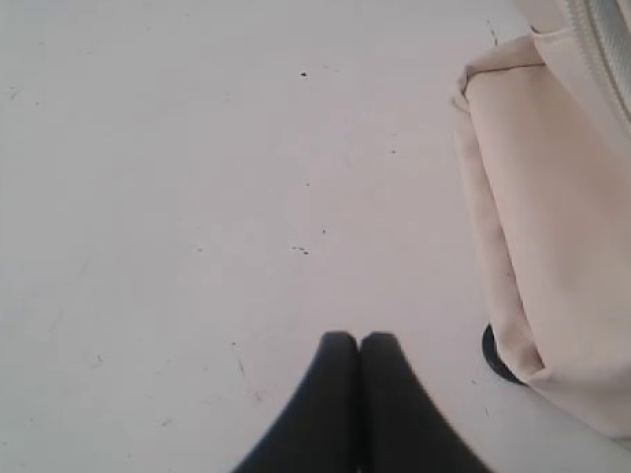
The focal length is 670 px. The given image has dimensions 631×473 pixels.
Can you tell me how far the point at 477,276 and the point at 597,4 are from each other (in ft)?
0.49

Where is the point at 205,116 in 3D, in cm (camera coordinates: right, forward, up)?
(-6.8, 41.8, 7.4)

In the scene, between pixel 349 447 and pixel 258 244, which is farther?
pixel 258 244

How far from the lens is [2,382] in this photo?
0.29m

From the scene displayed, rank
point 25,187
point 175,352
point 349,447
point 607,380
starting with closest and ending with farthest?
point 349,447
point 607,380
point 175,352
point 25,187

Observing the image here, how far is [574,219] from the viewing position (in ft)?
0.91

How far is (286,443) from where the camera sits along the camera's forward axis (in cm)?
8.2

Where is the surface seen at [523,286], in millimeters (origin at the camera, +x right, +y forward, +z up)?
(84, 270, -20)

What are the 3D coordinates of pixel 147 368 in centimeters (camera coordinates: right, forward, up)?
(-6.9, 28.7, -5.4)

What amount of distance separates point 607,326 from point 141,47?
383 millimetres

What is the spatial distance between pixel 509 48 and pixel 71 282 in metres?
0.26

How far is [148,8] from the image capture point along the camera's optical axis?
1.753 ft

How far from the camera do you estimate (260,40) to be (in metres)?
0.48

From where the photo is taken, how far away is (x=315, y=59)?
0.45m

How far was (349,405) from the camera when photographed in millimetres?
91

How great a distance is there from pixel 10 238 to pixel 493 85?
10.44 inches

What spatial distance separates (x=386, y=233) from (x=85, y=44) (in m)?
0.30

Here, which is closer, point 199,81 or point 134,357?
point 134,357

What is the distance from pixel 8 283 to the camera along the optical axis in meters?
0.33

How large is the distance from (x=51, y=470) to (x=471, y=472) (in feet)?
0.73

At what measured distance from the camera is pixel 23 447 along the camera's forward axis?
0.27 m

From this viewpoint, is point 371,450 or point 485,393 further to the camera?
point 485,393

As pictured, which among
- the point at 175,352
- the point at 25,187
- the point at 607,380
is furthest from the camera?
the point at 25,187
